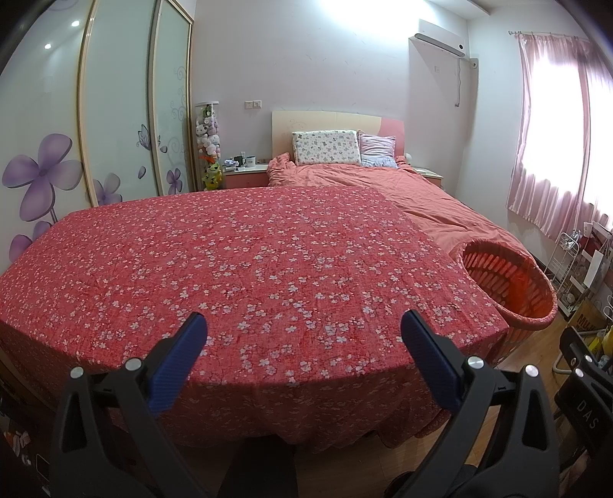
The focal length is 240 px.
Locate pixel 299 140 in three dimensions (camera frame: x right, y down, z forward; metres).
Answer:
(-0.064, -1.033, 2.043)

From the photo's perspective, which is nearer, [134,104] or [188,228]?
[188,228]

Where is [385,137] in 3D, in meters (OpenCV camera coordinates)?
(0.848, -1.213, 2.218)

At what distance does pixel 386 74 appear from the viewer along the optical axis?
1.940 metres

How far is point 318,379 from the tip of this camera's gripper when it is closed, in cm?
9.4

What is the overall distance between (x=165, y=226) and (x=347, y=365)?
1.427 feet

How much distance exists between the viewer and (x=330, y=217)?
48.0cm

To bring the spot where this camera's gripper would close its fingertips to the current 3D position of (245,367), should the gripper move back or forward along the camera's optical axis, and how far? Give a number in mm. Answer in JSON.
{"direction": "forward", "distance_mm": 59}

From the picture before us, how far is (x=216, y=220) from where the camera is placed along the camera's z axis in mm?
459

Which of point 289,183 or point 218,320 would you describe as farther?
point 289,183

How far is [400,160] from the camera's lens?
90.21 inches

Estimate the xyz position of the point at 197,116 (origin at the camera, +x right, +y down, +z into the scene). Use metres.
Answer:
(-1.060, -1.311, 1.850)

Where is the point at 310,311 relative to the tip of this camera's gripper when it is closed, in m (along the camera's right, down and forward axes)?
(0.005, 0.032, 0.126)

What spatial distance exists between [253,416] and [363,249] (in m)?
0.291

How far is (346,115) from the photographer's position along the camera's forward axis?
6.945 feet

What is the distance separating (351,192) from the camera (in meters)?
0.637

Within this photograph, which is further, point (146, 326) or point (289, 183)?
point (289, 183)

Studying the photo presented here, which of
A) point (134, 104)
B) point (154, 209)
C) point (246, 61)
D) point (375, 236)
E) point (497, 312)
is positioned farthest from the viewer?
point (246, 61)

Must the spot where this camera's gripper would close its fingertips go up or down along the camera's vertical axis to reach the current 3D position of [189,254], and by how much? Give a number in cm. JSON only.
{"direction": "up", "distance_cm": 2.8}

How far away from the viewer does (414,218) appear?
45.19 inches

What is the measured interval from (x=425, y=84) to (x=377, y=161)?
1.302m

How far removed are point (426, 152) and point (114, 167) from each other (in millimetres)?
3084

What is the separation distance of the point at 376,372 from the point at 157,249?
378mm

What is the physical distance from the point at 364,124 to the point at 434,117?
1006 mm

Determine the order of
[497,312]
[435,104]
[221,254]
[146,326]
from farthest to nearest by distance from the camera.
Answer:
[435,104] > [221,254] > [497,312] > [146,326]

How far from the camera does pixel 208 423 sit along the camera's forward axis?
207mm

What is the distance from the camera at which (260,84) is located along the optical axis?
1.882 m
